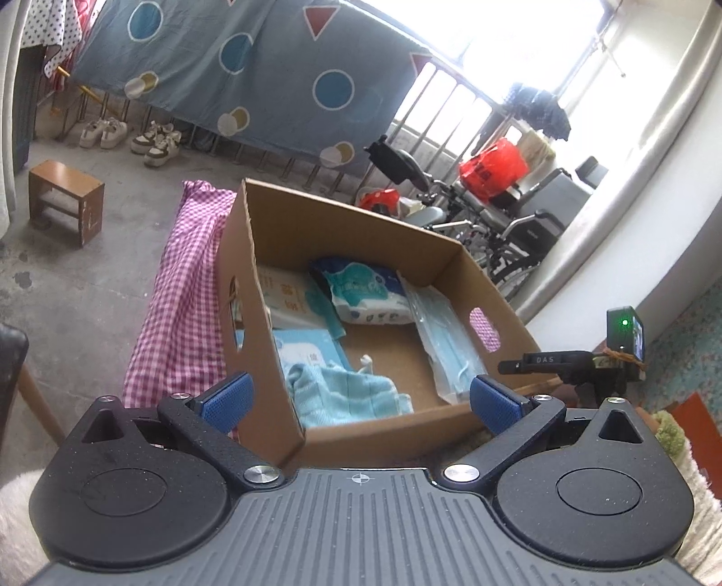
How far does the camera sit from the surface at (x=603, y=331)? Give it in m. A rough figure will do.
It's roughly 0.90m from the lens.

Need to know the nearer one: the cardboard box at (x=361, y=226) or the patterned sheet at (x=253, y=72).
I'd say the cardboard box.

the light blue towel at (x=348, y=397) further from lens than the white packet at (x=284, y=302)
no

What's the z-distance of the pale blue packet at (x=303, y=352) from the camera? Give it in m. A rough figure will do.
Roughly 0.33m from the viewpoint.

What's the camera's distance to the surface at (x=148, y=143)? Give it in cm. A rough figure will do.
123cm or so.

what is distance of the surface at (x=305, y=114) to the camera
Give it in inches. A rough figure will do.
That's 59in.

